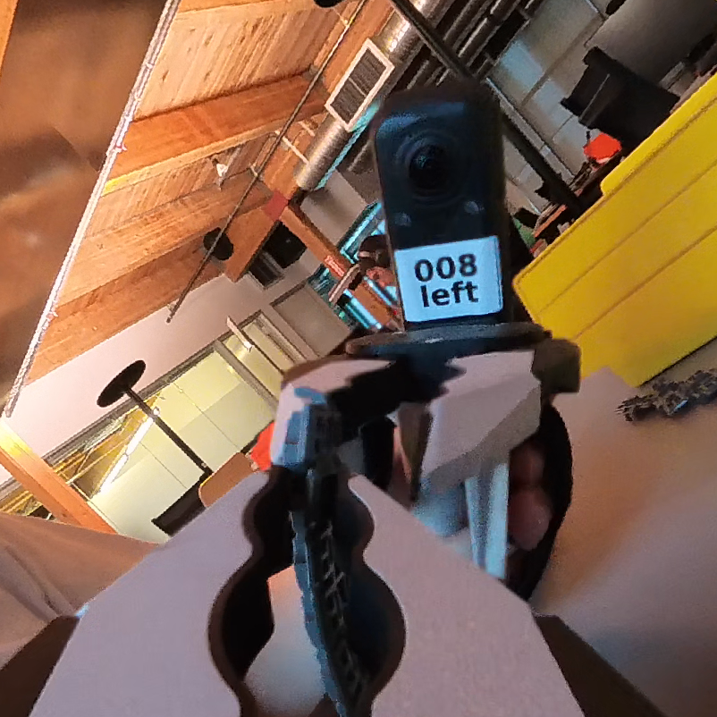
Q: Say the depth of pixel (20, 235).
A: 438.3 centimetres
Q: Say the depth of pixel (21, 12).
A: 354.9 centimetres
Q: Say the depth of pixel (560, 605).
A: 28.2 centimetres
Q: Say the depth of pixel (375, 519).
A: 11.3 centimetres
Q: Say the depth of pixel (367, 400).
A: 22.6 centimetres
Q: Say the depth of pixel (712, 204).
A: 40.2 centimetres
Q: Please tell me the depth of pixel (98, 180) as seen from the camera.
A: 425.7 centimetres
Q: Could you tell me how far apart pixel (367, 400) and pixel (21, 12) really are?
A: 391.6 centimetres
